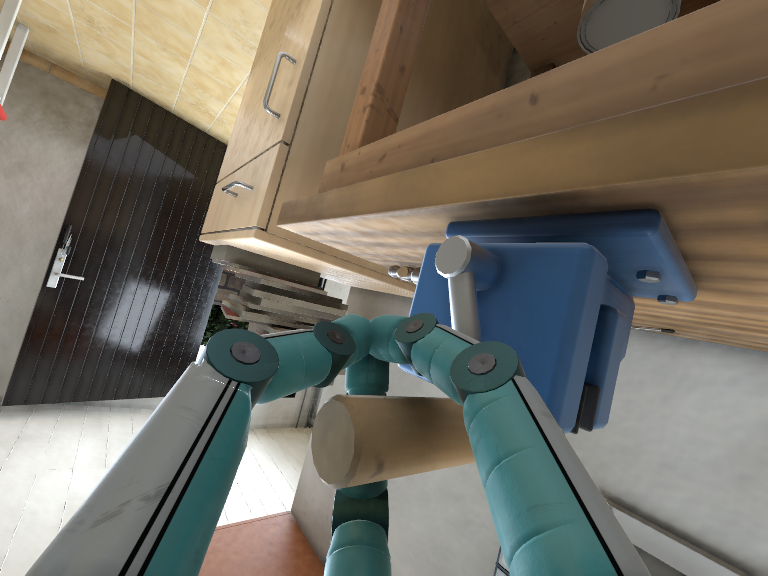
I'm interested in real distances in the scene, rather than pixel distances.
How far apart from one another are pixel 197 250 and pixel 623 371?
264.1 centimetres

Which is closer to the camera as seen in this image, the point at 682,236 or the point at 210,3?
the point at 682,236

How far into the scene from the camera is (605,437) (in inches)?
24.17

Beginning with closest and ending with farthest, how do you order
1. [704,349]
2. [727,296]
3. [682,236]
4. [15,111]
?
[682,236], [727,296], [704,349], [15,111]

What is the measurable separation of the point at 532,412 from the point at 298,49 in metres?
0.820

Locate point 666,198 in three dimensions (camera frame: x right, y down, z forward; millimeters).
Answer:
(138, -44, 155)

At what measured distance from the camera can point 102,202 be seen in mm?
1955

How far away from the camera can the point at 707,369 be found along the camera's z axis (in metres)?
0.535

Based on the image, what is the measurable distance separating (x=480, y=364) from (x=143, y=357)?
2.814m

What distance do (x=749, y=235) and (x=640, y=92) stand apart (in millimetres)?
100

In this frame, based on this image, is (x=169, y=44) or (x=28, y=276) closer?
(x=169, y=44)

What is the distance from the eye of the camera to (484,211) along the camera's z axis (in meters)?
0.230

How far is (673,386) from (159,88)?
2.670m

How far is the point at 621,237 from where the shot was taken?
17.4cm

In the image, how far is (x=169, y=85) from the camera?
6.052ft

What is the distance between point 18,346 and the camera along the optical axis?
1.978 meters

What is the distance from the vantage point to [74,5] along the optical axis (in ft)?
4.564

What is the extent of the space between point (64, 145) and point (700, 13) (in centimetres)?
295.2

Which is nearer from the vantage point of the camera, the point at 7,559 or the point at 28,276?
the point at 7,559

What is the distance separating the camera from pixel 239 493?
70.91 inches

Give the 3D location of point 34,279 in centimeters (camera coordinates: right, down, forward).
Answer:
(-218.5, -5.3, 199.0)

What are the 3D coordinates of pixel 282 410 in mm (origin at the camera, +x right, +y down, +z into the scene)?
(-998, 1205, 3131)

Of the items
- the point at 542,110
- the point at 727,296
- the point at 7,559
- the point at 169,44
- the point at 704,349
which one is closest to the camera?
the point at 542,110
